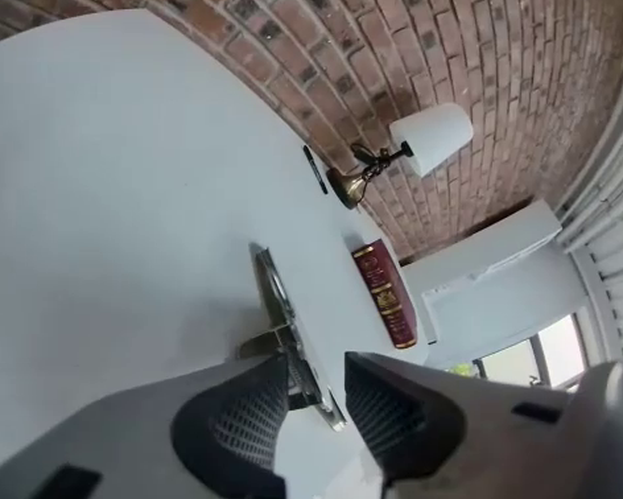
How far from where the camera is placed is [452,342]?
1.933m

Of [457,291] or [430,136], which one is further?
[457,291]

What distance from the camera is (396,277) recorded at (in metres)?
0.418

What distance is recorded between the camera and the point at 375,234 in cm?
74.5

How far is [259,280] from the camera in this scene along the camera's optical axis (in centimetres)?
16.3

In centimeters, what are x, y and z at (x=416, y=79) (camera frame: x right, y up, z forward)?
(26.2, 42.8, 37.5)

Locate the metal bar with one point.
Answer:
(284, 310)

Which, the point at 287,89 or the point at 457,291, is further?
the point at 457,291

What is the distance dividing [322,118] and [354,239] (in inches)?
12.50

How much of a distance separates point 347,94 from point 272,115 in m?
0.188

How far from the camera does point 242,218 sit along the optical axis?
17.9cm

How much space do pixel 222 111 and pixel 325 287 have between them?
27.7 cm

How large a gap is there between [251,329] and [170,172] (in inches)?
5.33

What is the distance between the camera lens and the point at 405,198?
0.804m

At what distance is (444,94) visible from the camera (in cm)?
40.8

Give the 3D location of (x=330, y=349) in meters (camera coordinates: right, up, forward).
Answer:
(0.020, -0.107, 0.198)

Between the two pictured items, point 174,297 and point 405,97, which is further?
point 405,97

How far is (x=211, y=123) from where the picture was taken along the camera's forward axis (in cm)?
20.0
